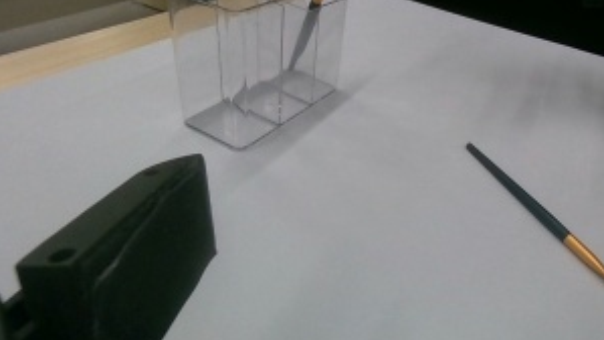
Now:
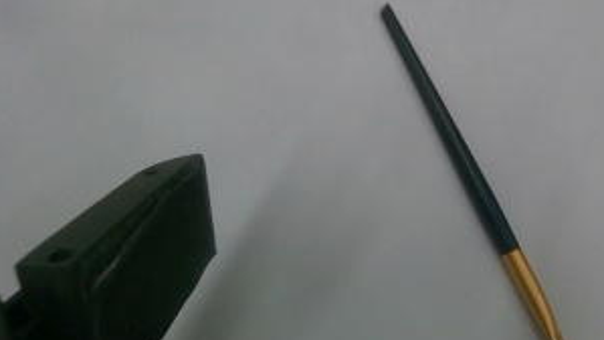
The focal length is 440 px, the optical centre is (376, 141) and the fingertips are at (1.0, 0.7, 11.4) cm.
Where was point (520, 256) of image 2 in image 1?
[573, 237]
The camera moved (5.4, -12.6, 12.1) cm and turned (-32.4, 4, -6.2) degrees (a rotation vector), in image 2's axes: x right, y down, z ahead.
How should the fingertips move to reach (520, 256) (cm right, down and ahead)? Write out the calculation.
Same point in image 1: (573, 237)
Lens distortion: small
Without the rotation = (573, 237) rotated by (32.4, -4, 6.2) degrees = (544, 1)
Shift in y = 1 − 256 = -255 px
Pixels from centre = 1 − 141 = -140 px
Depth = (focal length × move down − pixels from centre × move ahead) / shift = (440 × (-12.6) − (-140) × 12.1) / (-255) = (-5544 − (-1694)) / (-255) = -3850 / (-255) = 15.1 cm
Right of the camera = (x − centre x) × depth / focal length = (520 − 376) × 15.1 / 440 = 4.9 cm
Down from the camera = (y − centre y) × depth / focal length = (256 − 141) × 15.1 / 440 = 3.9 cm
Offset = (right, down, depth) − fingertips = (4.9, 3.9, 15.1) − (1.0, 0.7, 11.4) = (3.9, 3.2, 3.7) cm
Is that point where the fingertips would close? no
